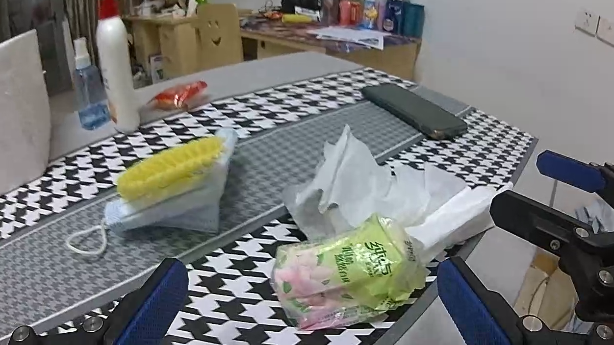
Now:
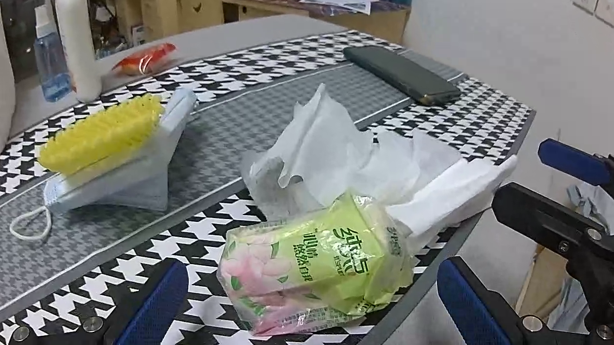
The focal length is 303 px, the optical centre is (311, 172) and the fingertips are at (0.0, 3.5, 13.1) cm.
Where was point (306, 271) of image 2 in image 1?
[344, 274]
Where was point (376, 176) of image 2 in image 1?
[396, 203]
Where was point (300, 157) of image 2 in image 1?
[335, 188]
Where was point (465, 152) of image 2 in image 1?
[470, 181]
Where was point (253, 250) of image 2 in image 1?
[302, 260]
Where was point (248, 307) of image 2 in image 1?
[295, 307]
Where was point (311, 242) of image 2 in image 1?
[348, 252]
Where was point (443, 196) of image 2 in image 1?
[450, 218]
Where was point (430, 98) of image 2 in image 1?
[440, 133]
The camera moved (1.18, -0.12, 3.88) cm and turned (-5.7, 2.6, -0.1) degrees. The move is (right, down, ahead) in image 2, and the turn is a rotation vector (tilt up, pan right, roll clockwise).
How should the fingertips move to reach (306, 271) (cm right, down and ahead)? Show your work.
In image 1: (344, 274)
Lens distortion: too large to triangulate
Depth ≈ 11.2 cm
Right of the camera = (x - centre x) * depth / focal length = (306 - 311) * 11.2 / 303 = -0.2 cm
Down from the camera = (y - centre y) * depth / focal length = (271 - 172) * 11.2 / 303 = 3.7 cm
Offset = (right, down, depth) - fingertips = (-0.2, 3.7, 11.2) - (0.0, 3.5, 13.1) = (-0.2, 0.2, -1.9) cm
Between the fingers? yes
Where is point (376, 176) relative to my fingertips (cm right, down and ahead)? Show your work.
In image 1: (396, 203)
Lens distortion: small
With the camera's turn undone = (396, 203) rotated by (5.7, -2.6, 0.1) degrees = (381, 173)
Parallax in x = 381 - 376 = 5 px, too small to triangulate
Depth ≈ 16.0 cm
Right of the camera = (x - centre x) * depth / focal length = (376 - 311) * 16.0 / 303 = 3.4 cm
Down from the camera = (y - centre y) * depth / focal length = (176 - 172) * 16.0 / 303 = 0.2 cm
Offset = (right, down, depth) - fingertips = (3.4, 0.2, 16.0) - (0.0, 3.5, 13.1) = (3.4, -3.3, 2.9) cm
Between the fingers? no
